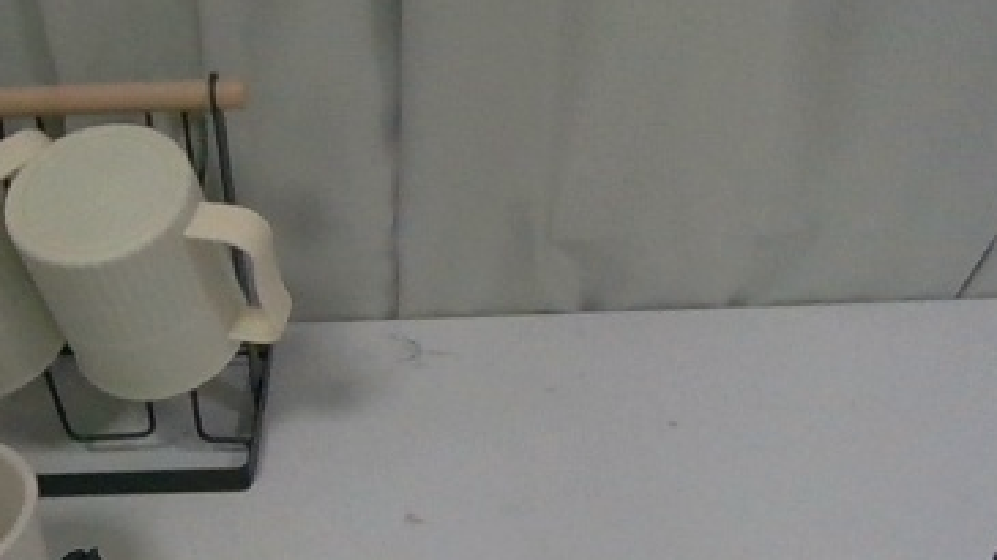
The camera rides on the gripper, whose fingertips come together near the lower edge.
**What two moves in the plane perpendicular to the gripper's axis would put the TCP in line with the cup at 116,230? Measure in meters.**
0.12 left / 0.11 down

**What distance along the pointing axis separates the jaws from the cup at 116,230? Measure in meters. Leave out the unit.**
0.30

